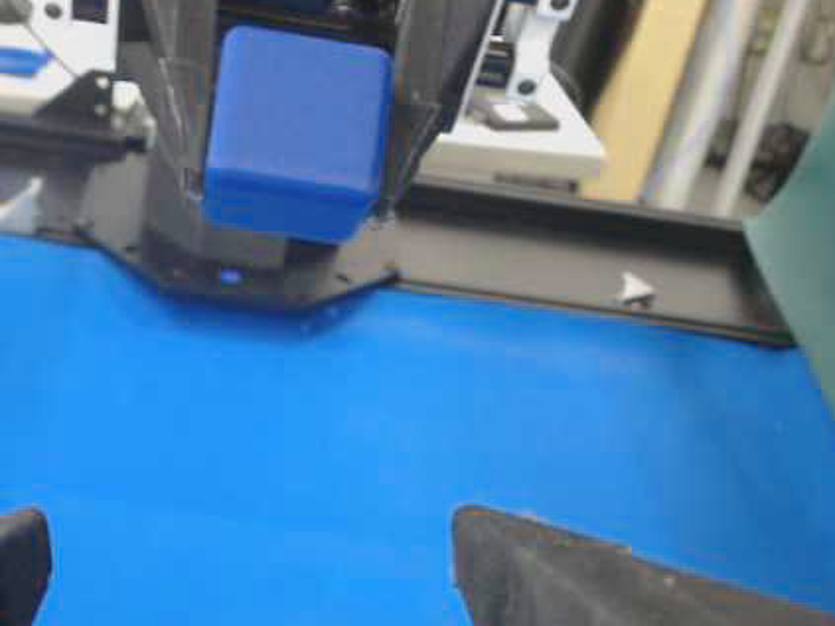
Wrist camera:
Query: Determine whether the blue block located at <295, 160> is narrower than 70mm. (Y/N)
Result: Y.
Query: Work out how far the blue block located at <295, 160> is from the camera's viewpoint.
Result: That's 301mm.
